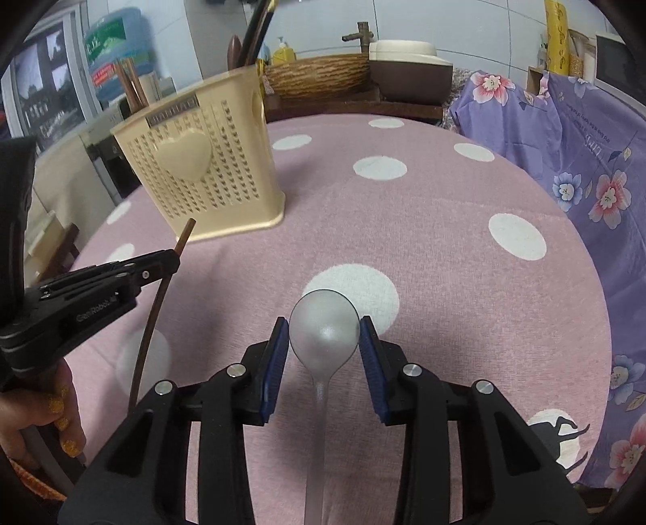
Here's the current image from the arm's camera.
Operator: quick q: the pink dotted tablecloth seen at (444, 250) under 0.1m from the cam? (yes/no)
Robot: No
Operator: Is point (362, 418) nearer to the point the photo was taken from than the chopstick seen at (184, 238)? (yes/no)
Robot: Yes
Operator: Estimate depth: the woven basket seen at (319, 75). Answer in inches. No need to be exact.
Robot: 23
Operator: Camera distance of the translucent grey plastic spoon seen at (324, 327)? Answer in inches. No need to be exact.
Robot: 5
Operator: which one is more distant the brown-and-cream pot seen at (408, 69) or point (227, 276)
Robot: brown-and-cream pot seen at (408, 69)
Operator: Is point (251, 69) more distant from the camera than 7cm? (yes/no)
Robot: Yes
